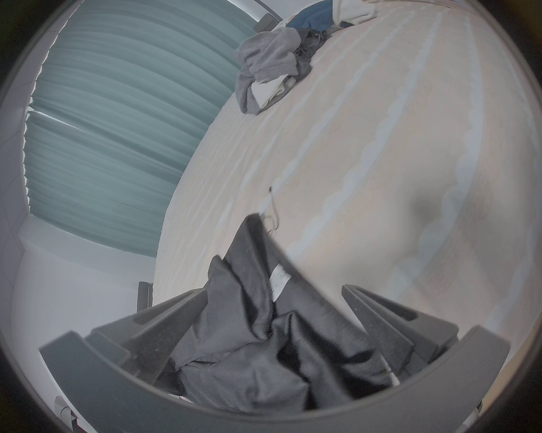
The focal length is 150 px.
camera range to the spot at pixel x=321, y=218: 125 mm
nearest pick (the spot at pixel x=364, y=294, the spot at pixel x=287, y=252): The spot at pixel x=364, y=294
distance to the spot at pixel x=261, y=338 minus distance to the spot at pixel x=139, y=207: -1327 mm
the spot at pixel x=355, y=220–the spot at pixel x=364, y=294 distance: 55 mm
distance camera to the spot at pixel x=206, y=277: 244 mm
